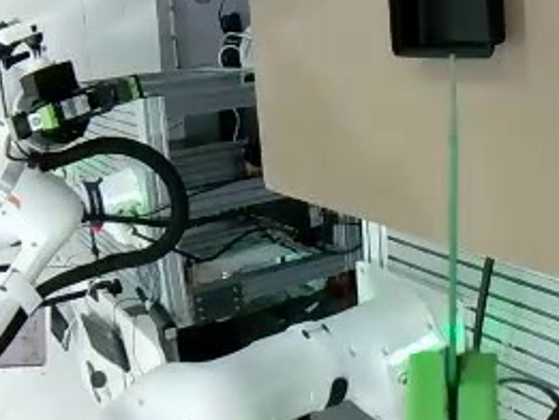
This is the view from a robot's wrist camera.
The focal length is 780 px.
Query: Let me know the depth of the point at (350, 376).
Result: 95.4 centimetres.
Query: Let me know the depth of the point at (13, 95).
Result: 85.9 centimetres.
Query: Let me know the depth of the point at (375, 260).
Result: 110.4 centimetres.
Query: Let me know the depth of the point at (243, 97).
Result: 210.1 centimetres.
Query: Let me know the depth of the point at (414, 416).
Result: 12.9 centimetres.
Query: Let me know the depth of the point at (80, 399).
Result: 355.6 centimetres.
